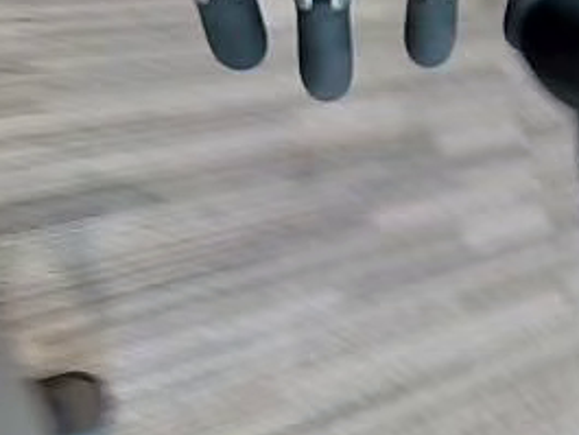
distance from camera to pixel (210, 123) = 60.1 cm
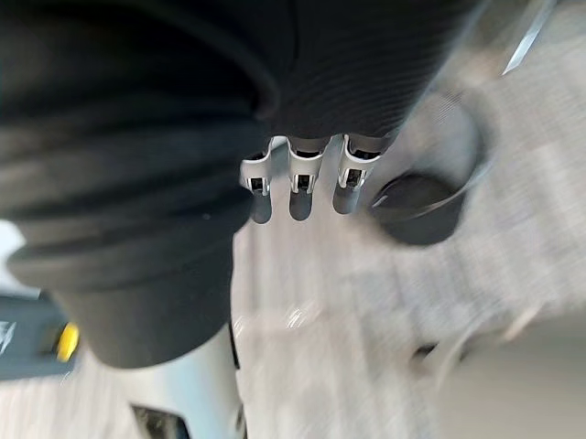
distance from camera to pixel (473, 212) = 52.2 cm
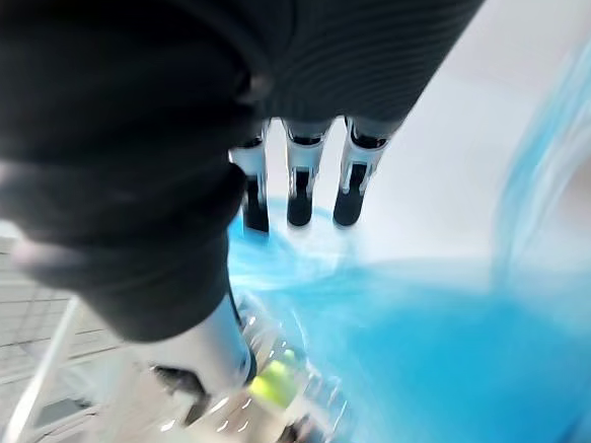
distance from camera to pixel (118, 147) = 4.8 cm
